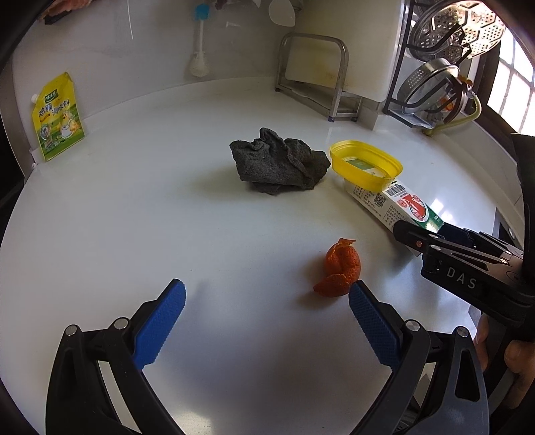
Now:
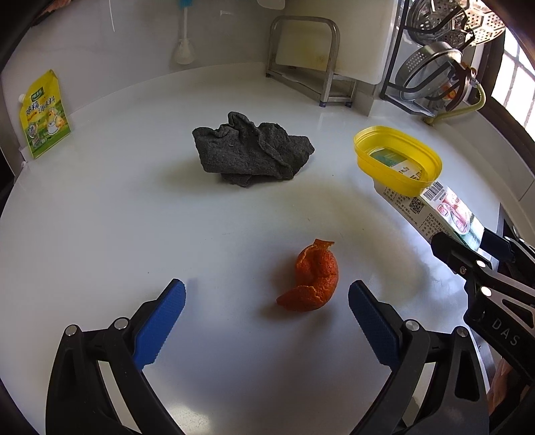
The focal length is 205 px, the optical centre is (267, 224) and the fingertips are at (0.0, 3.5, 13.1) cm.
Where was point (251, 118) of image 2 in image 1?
[279, 134]
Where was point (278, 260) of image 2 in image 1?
[306, 258]
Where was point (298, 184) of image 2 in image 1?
[318, 193]
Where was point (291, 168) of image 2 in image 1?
[313, 180]
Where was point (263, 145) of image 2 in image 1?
[292, 159]
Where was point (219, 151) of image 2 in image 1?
[255, 163]
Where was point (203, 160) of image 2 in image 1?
[241, 170]
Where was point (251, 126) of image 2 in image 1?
[280, 142]
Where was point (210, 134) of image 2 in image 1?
[247, 147]
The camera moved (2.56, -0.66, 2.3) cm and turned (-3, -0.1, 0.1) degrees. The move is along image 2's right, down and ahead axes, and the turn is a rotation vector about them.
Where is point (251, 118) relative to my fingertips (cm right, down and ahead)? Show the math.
Match in image 1: (279, 134)
Lens distortion: too large to triangulate
Depth ≈ 25.6 cm
Right of the camera ≈ -2.2 cm
Down from the camera ≈ -14.5 cm
Offset = (right, down, depth) − fingertips = (-2.2, -14.5, 25.6) − (0.0, 3.5, 13.1) = (-2.2, -18.0, 12.5) cm
Between the fingers? no
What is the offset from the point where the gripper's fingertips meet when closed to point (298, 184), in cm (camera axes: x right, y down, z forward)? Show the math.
Match in image 1: (318, 193)
Lens distortion: small
With the camera's turn undone = (318, 193) rotated by (3, 0.1, -0.1) degrees = (319, 182)
Parallax in x = 319 − 298 = 21 px
Pixels from centre = 319 − 267 = 52 px
Depth = (focal length × move right − pixels from centre × move ahead) / parallax = (205 × 2.56 − 52 × 2.3) / 21 = (524.8 − 119.6) / 21 = 405.2 / 21 = 19.3 cm
Right of the camera = (x − centre x) × depth / focal length = (298 − 267) × 19.3 / 205 = 2.9 cm
Down from the camera = (y − centre y) × depth / focal length = (184 − 224) × 19.3 / 205 = -3.8 cm
Offset = (right, down, depth) − fingertips = (2.9, -3.8, 19.3) − (0.0, 3.5, 13.1) = (2.9, -7.3, 6.2) cm
Between the fingers? no
